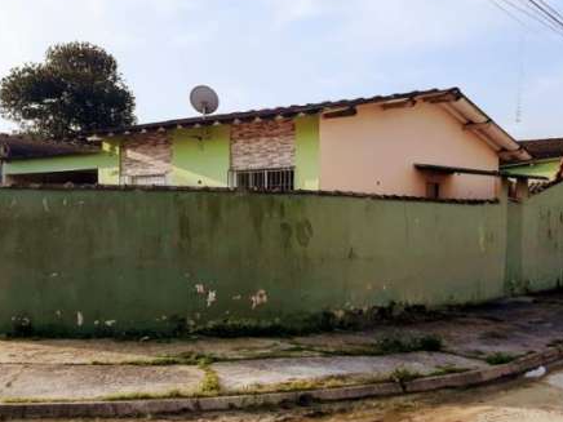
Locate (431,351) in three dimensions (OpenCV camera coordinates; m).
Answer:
(1.98, 1.85, 8.55)

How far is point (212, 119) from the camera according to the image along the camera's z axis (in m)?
14.3

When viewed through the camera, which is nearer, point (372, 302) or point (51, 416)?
point (51, 416)

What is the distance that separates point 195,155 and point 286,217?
6.39 metres

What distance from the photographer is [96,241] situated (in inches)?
353

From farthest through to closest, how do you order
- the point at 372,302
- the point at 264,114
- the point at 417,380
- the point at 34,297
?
the point at 264,114
the point at 372,302
the point at 34,297
the point at 417,380

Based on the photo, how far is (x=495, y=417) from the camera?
6030 millimetres

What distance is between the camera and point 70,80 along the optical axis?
41117 mm

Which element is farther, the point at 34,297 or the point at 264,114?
the point at 264,114

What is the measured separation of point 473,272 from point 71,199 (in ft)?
26.1

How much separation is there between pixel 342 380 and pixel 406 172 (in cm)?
927

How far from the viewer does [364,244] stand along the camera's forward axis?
10.5 metres

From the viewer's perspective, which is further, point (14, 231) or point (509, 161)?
point (509, 161)

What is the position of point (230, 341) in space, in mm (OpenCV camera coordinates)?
(-687, 1755, 8750)

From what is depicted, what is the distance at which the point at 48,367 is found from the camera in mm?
7259

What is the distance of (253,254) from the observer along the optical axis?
30.9 feet

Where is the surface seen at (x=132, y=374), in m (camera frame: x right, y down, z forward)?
(-1.61, 1.76, 6.97)

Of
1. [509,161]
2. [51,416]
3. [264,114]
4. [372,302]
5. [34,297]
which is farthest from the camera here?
[509,161]

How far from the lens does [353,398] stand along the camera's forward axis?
21.9 ft

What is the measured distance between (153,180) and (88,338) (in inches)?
327

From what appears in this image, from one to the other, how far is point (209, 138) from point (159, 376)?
29.6 ft

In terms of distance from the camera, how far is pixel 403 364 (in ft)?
25.4

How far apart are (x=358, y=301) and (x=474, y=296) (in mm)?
3839
